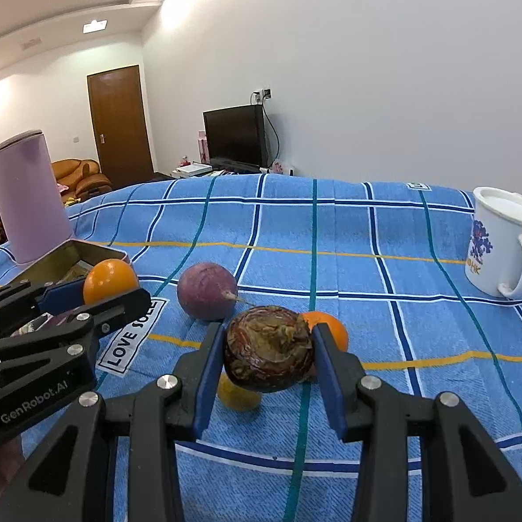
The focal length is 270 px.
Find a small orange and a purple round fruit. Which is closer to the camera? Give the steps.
Small orange: pixel (112, 276), depth: about 14.3 cm
Purple round fruit: pixel (208, 290), depth: about 20.8 cm
Compare the depths: 14.3 < 20.8
Answer: small orange
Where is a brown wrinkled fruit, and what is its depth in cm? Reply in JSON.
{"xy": [269, 354], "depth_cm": 10.3}
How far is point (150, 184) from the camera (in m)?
0.443
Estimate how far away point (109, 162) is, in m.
3.622
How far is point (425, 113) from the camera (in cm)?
92.3
